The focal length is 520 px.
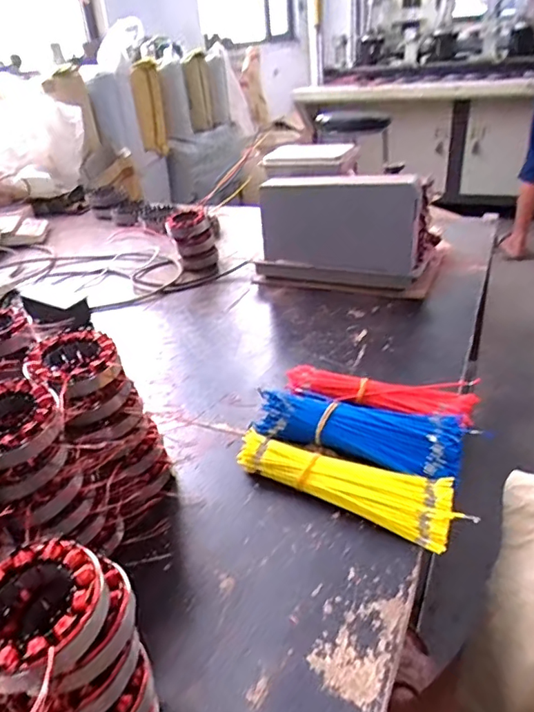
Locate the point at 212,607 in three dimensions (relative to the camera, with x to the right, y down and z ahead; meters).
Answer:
(-0.050, 0.229, 0.478)

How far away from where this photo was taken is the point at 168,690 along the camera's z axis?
42.2 cm

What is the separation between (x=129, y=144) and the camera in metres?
2.069

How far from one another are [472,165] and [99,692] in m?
2.820

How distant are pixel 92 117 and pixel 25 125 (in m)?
0.319

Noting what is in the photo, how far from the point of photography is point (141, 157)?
212.8 centimetres

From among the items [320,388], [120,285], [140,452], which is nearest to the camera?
[140,452]

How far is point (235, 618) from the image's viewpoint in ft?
1.523

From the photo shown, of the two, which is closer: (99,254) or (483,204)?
(99,254)

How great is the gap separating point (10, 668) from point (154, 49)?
278.8cm

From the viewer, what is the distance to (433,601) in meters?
0.998

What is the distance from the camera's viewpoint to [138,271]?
3.822ft

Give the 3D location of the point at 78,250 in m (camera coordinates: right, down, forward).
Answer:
(-0.472, -0.264, 1.314)

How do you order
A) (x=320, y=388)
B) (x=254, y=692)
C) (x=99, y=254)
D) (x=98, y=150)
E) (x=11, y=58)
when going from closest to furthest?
1. (x=254, y=692)
2. (x=320, y=388)
3. (x=99, y=254)
4. (x=98, y=150)
5. (x=11, y=58)

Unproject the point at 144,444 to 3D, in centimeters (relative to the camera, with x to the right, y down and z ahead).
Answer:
(-13.5, 9.8, 57.7)

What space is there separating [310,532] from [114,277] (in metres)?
0.808

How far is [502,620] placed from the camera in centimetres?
52.2

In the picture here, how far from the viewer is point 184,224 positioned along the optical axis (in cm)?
108.9

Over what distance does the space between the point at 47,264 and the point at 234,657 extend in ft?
3.432

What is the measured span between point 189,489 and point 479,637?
34.6 centimetres

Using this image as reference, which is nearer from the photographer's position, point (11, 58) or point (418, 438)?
point (418, 438)

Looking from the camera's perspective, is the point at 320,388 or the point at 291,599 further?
the point at 320,388

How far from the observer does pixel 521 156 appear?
2.348 meters
